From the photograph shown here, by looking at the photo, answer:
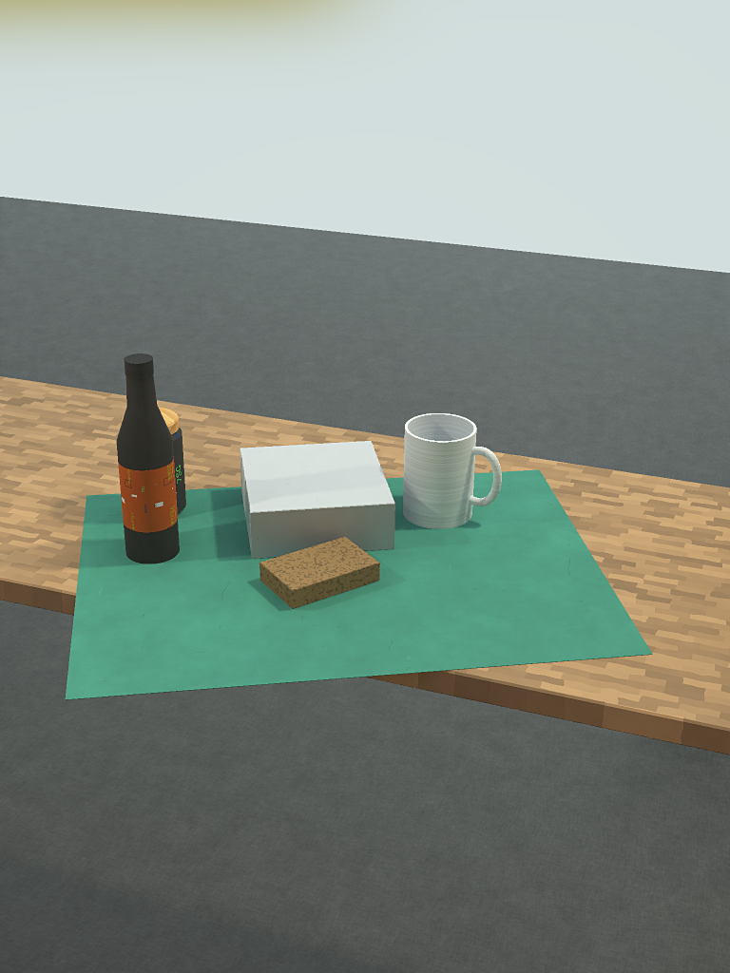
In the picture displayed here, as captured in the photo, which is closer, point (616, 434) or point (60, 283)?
point (616, 434)

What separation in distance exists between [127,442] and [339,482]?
0.831ft

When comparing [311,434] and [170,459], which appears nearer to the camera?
[170,459]

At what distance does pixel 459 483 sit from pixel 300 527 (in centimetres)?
19.5

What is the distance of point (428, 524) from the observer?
150.2 centimetres

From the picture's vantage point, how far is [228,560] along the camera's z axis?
1.433 meters

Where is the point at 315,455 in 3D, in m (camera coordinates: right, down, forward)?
(-0.060, -0.037, 1.541)

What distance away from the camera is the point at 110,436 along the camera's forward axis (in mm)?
1730

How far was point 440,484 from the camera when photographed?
147.6 centimetres

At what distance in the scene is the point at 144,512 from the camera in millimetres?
1394

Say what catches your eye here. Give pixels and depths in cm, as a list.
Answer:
- bottle [146,469]: 137.2 cm
- mug [443,470]: 146.9 cm

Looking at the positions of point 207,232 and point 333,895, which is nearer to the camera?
point 333,895

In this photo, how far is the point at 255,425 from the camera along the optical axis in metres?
1.768

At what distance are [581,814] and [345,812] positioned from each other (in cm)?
45.1

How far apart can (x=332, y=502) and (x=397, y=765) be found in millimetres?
1283

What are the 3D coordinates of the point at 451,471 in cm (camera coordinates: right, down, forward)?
(10.0, -1.7, 147.1)

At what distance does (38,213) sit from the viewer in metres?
6.422

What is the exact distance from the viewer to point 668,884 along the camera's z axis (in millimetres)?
2299
